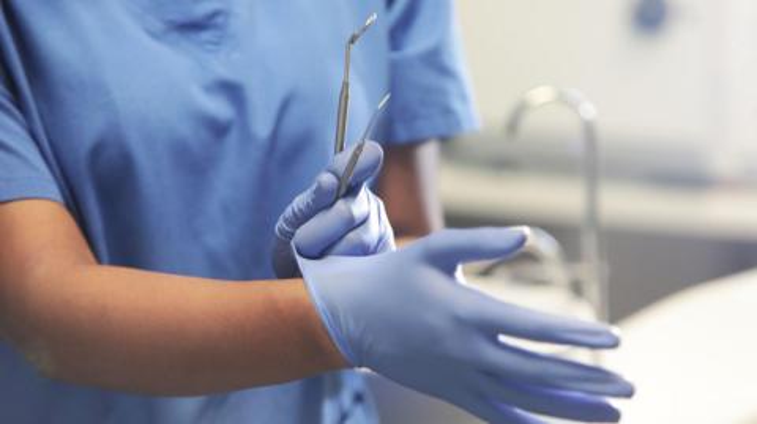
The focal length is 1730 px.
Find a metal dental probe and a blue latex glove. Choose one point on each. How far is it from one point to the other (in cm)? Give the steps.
Metal dental probe: pixel (347, 85), depth ≈ 102.0 cm
Blue latex glove: pixel (333, 216), depth ≈ 94.8 cm
Offset in the image plane ≈ 7.7 cm
Depth offset = 102.0 - 94.8 = 7.2 cm
Distance = sqrt(offset in the image plane^2 + depth offset^2) = sqrt(7.7^2 + 7.2^2) = 10.5 cm
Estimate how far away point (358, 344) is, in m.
0.954
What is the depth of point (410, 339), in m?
0.938
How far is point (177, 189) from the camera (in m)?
1.034
